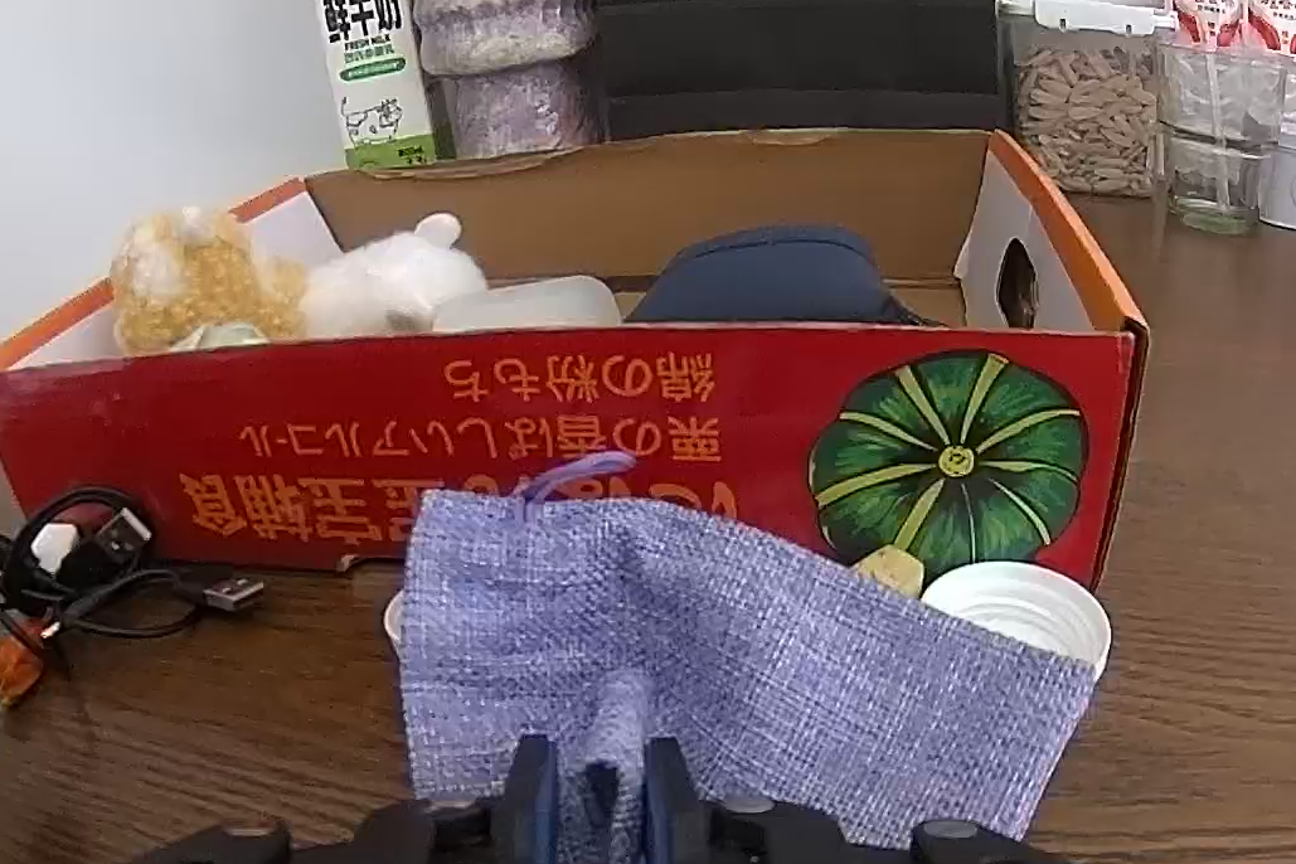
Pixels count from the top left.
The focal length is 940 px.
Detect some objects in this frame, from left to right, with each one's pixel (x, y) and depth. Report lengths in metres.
1. plush toy: [175, 276], 0.267 m
2. plush toy: [396, 282], 0.311 m
3. white round lid: [1042, 607], 0.184 m

